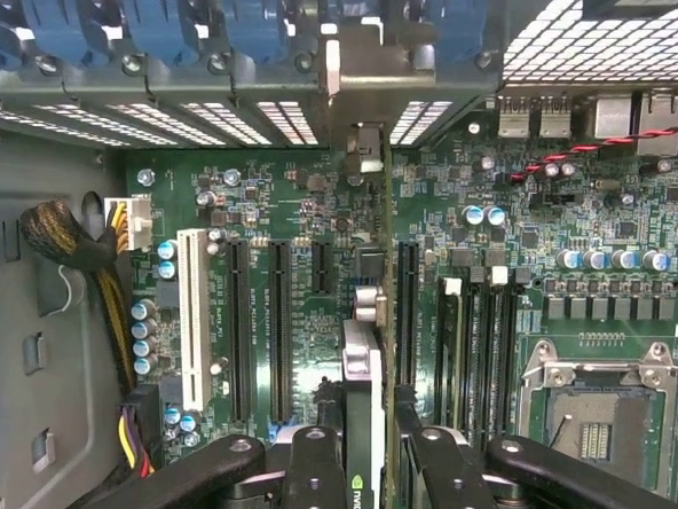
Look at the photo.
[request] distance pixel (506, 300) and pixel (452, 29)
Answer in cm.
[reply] 15.0
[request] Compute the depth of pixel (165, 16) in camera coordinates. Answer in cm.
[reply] 9.0
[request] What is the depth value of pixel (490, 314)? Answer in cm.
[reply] 21.4
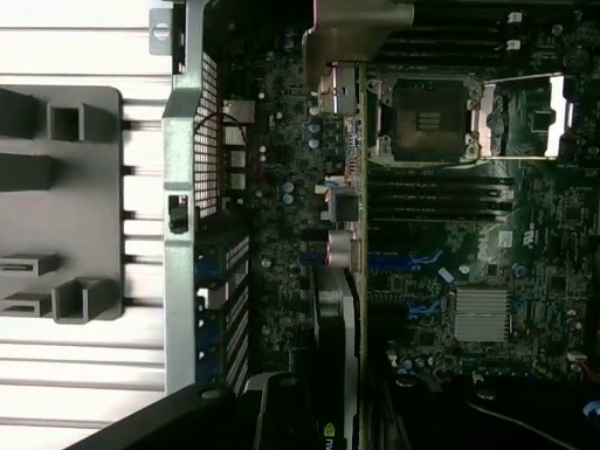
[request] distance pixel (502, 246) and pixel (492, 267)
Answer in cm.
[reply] 1.9
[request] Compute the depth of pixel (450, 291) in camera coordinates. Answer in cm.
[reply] 38.3
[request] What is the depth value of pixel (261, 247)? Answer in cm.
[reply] 39.0
